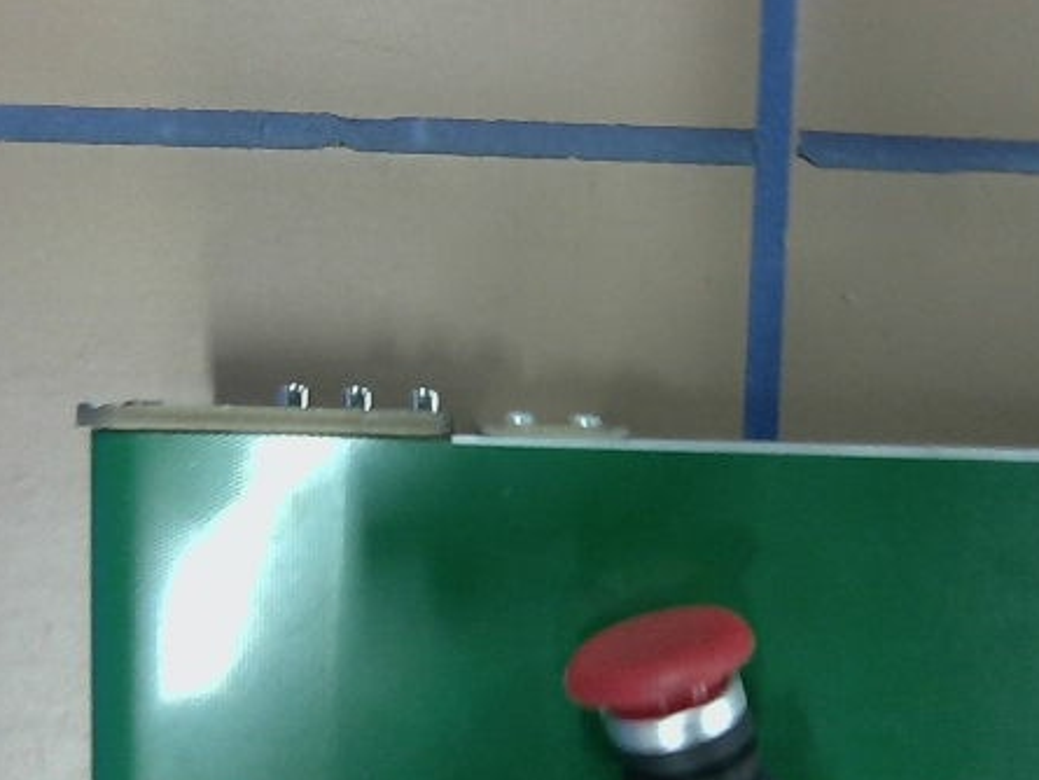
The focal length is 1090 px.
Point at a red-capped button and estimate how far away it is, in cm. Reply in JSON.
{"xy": [666, 662], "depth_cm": 24.5}
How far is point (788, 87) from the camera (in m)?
0.312
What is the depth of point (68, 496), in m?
0.312
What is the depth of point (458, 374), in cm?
31.5
